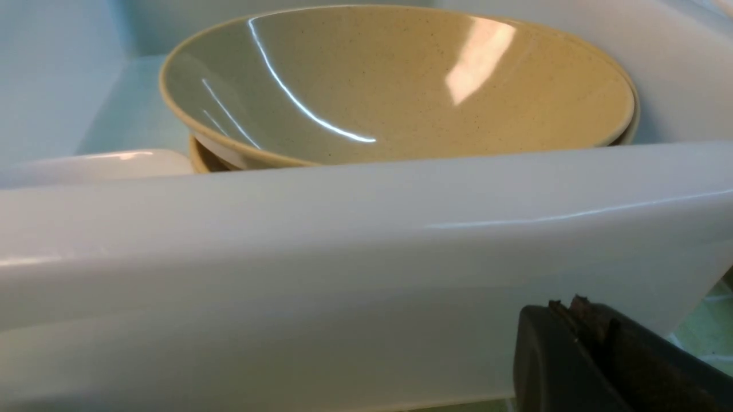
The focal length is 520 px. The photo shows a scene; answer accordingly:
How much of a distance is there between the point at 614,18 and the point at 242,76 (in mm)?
207

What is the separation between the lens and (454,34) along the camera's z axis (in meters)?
0.34

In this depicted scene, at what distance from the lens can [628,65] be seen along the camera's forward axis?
26.5 centimetres

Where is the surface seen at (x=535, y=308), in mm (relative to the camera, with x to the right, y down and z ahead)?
(35, 20, 110)

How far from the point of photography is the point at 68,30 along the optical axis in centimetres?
42.7

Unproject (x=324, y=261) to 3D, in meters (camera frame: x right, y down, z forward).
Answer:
(-0.010, 0.011, 0.118)

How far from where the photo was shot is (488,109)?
1.063 ft

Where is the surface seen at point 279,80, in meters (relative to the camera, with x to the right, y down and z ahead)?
(-0.056, -0.082, 0.322)

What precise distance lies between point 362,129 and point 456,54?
0.257 feet

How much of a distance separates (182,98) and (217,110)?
0.116ft

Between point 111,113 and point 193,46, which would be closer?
point 193,46

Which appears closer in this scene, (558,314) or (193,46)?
(558,314)

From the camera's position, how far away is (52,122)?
39.2cm

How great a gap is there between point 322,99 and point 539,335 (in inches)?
10.45

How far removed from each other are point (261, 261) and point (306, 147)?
8.56 inches

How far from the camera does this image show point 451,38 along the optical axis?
0.34 metres

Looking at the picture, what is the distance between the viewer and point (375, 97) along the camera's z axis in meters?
0.35

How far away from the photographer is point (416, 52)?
345mm

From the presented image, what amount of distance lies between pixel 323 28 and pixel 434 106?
88 millimetres

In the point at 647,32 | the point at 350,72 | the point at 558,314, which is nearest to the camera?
the point at 558,314

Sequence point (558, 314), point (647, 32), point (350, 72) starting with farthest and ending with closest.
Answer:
point (350, 72) → point (647, 32) → point (558, 314)

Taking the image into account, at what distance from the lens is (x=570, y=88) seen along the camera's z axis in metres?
0.28
